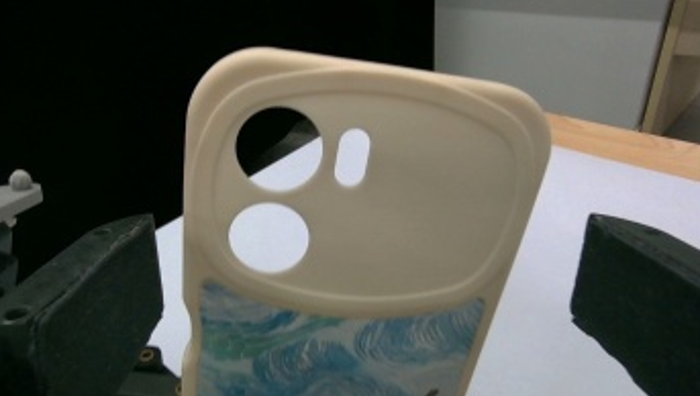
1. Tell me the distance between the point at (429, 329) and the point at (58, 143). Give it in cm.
About 93.6 centimeters.
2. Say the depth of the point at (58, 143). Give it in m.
About 0.820 meters.
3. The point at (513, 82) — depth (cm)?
About 160.3 centimeters.
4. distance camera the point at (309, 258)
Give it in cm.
About 8.8 centimeters.
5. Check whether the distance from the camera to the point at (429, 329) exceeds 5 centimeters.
Yep.
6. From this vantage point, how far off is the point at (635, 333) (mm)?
About 93 millimeters.
